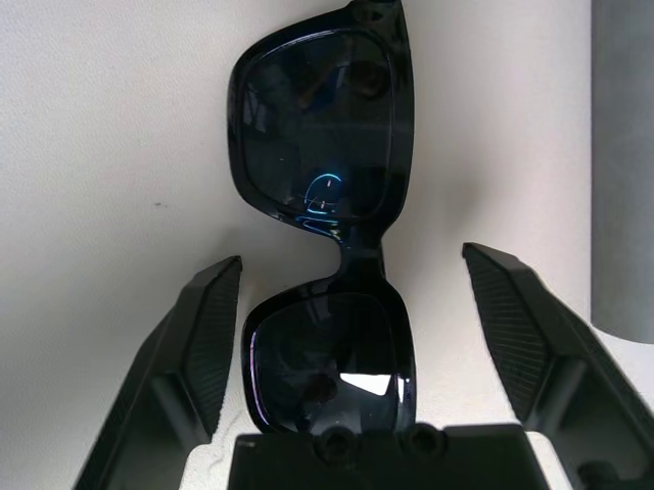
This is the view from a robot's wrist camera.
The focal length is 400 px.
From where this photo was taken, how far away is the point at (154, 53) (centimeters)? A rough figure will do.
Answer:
12 cm from the camera.
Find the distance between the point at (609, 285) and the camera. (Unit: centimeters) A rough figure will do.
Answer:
Maybe 17 cm.
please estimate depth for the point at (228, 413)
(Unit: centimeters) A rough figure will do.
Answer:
Maybe 14 cm.
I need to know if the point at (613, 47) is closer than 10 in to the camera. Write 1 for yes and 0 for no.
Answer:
1
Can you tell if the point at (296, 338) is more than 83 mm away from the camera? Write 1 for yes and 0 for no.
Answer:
1
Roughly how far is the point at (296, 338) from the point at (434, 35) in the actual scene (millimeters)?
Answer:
That's roughly 116 mm.
